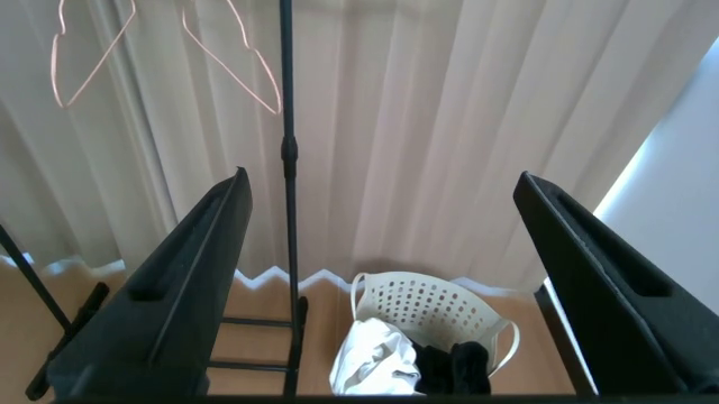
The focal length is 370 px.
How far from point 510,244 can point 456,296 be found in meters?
0.338

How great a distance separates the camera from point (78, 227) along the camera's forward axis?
1.265 m

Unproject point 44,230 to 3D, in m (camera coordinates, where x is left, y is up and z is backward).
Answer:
(1.143, -0.088, -1.306)

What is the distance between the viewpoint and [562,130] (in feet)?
3.351

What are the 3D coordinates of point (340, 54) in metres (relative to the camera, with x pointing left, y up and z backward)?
(0.044, 0.388, -0.925)

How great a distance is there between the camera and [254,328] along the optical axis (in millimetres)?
1331

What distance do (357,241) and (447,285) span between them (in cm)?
35.3

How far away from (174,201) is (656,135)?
1446mm

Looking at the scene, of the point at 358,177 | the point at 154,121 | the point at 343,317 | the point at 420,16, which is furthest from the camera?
the point at 343,317

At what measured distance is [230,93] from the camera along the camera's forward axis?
0.962m

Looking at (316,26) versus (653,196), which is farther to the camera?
(653,196)

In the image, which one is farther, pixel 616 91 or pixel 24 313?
pixel 24 313

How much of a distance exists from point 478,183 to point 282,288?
0.859m

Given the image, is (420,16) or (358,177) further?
(358,177)

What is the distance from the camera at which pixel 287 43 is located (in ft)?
1.950

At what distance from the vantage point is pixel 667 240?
95.8 cm

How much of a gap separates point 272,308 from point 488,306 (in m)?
0.788

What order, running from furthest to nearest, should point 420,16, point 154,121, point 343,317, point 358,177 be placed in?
point 343,317, point 358,177, point 154,121, point 420,16

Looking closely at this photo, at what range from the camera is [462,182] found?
3.790ft

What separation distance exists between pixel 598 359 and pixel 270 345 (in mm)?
1304

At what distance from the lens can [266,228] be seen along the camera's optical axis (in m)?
1.332

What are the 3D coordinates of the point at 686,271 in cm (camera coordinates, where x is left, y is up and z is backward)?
(-81.9, -16.1, -89.9)

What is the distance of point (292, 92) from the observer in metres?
0.658
